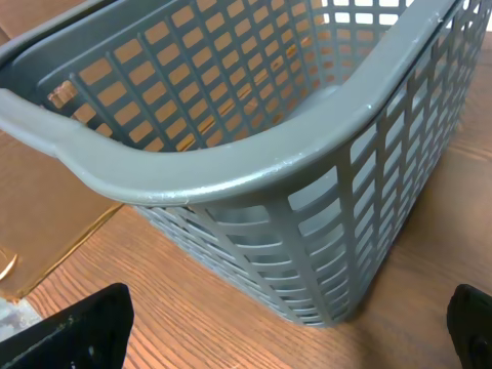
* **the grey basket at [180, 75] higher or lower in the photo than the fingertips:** higher
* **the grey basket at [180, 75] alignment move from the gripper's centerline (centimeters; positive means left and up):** (11.9, 1.9)
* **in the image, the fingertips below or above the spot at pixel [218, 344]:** above
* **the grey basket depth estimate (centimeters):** 37.1
